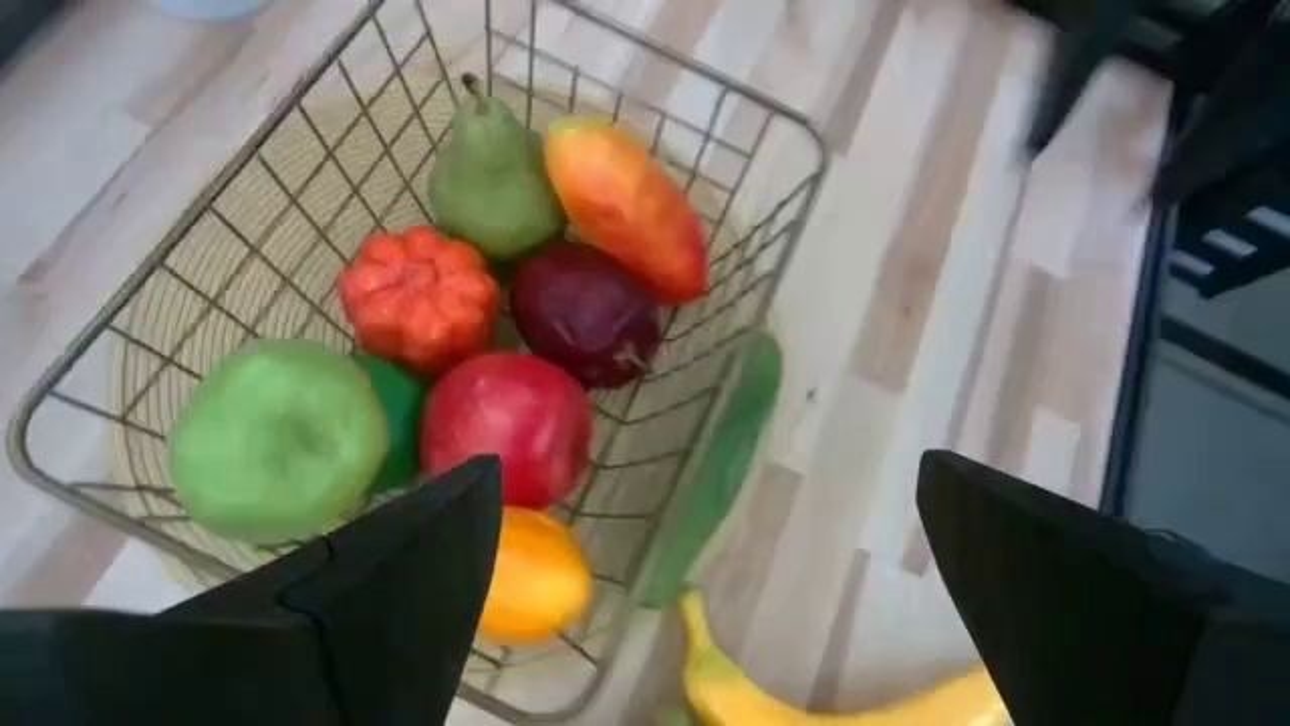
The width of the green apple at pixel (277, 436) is 7.1 cm.
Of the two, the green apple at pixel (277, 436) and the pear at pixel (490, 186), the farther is the pear.
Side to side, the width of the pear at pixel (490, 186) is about 6.2 cm.
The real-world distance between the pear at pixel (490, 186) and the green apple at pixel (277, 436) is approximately 16.7 cm.
